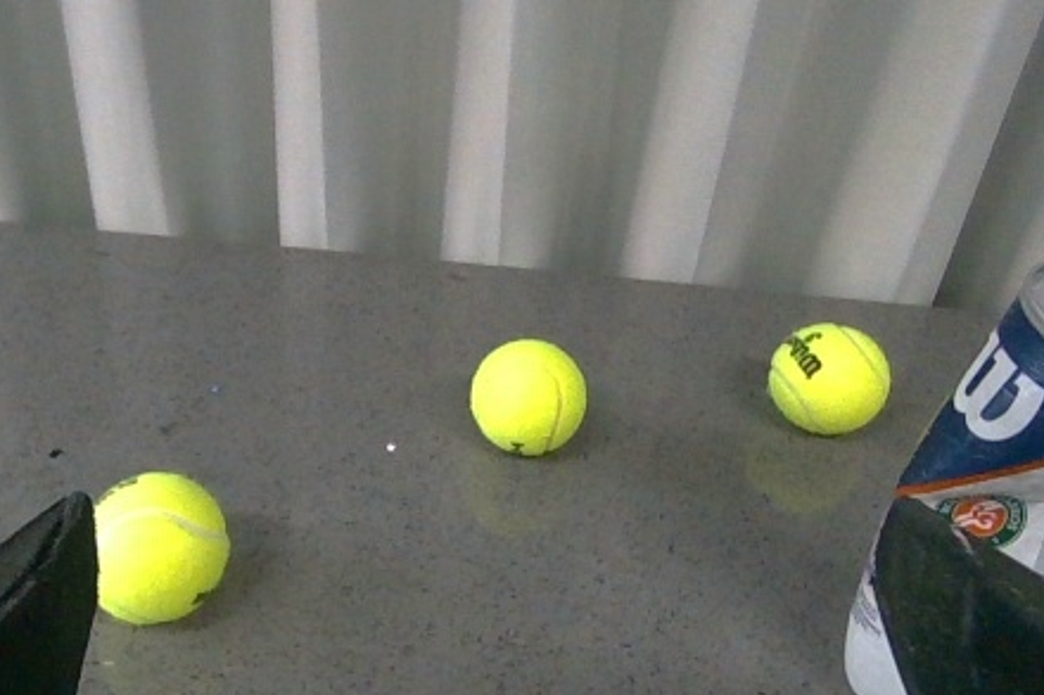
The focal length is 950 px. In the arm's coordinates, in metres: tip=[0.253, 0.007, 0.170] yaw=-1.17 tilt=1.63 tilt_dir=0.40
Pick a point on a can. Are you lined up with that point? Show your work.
Can: pixel (1035, 468)
Where the gripper would land if lowered vertically: below the picture
Error right in the picture ≈ 0.215 m
Error up in the picture ≈ 0.185 m
Picture right, in the arm's axes = (cos(yaw), sin(yaw)) = (cos(-1.17), sin(-1.17)) = (0.390, -0.921)
Picture up, in the arm's axes = (-sin(yaw), cos(yaw)) = (0.921, 0.390)
Move = error right × picture right + error up × picture up = 0.215 × (0.390, -0.921) + 0.185 × (0.921, 0.390) = (0.254, -0.126) m
Goal = tip + move = (0.253, 0.007) + (0.254, -0.126) = (0.507, -0.119) m
Distance to move = √(0.254² + (-0.126)²) = 0.284 m
Lined up (within 0.02 m)? 0.284 ≥ 0.02, so no
